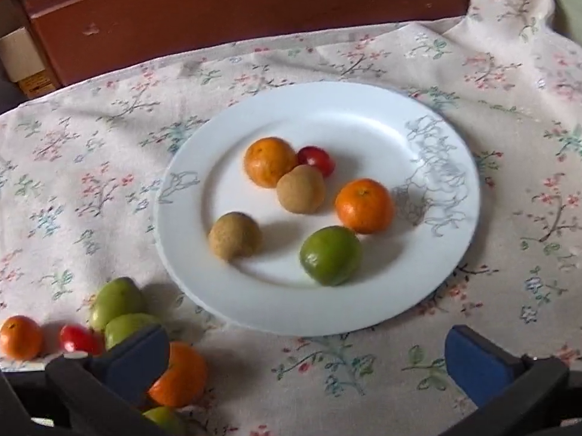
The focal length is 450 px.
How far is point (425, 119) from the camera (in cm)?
29.8
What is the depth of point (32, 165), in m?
0.357
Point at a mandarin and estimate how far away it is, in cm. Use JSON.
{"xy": [187, 375], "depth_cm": 20.0}
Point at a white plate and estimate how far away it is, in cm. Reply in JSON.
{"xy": [372, 120], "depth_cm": 31.1}
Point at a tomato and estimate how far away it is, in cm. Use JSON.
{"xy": [80, 339], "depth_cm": 22.6}
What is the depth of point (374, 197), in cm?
24.3
